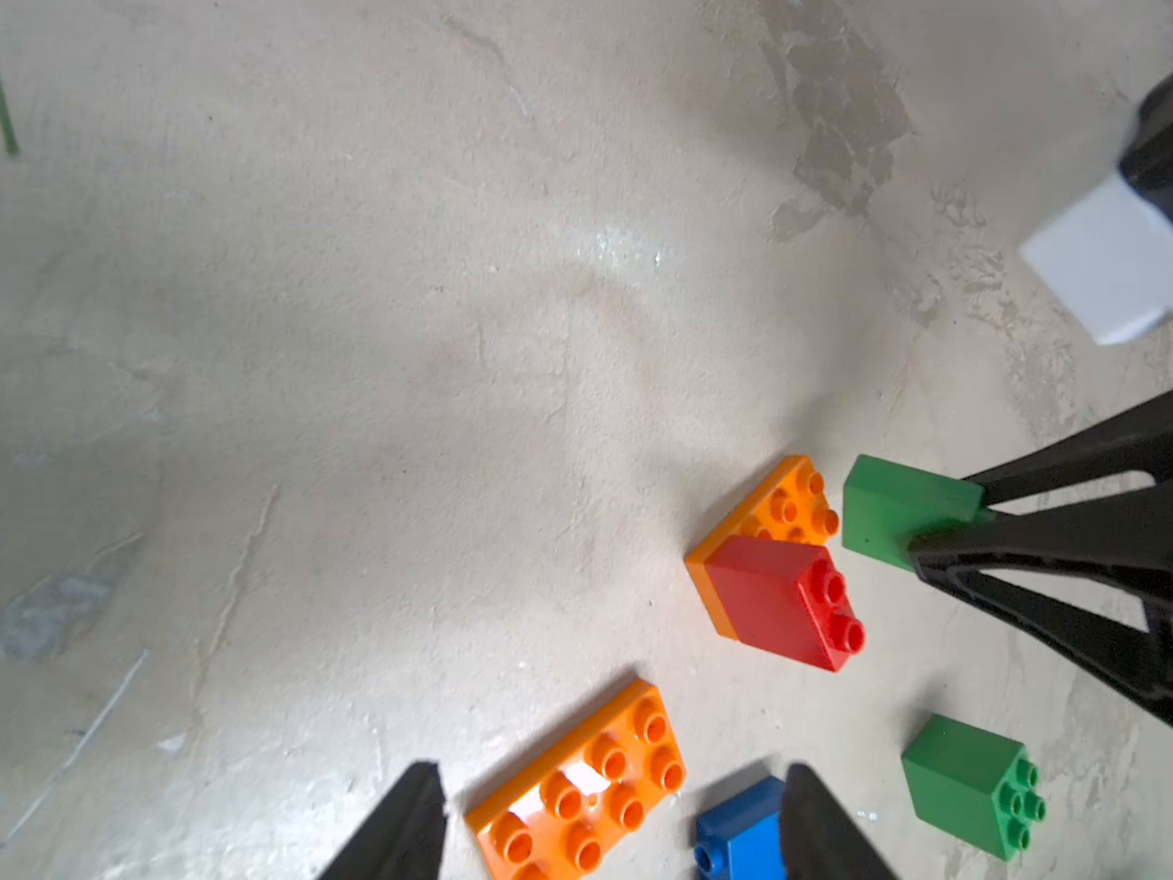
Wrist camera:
**Question:** Is the orange brick at (562, 813) thinner than 7 cm in width? Return JSON.
**Answer:** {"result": true}

**Question:** The blue brick at (737, 855) is the target. Which way does the narrow green brick at (966, 768) have to move in the image to reach it, right or left? Return JSON.
**Answer:** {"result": "left"}

**Question:** To end up at the narrow green brick at (966, 768), does the orange brick at (562, 813) have to move farther from the camera or closer to it? Return JSON.
**Answer:** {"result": "farther"}

**Question:** For the narrow green brick at (966, 768), the stationary target, which direction must the orange brick at (562, 813) be moved horizontally in the image? Return JSON.
**Answer:** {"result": "right"}

